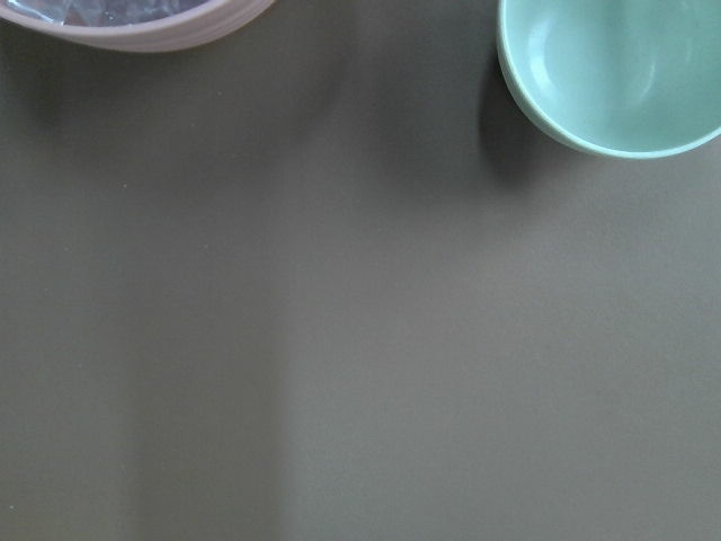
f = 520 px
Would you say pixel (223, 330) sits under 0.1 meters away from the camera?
no

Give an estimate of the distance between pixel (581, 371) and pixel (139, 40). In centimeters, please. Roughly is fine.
around 28 centimeters

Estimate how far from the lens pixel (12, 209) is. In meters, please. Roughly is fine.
around 0.30 meters

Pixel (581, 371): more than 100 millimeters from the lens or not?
yes

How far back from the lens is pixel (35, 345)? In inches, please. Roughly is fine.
around 12 inches

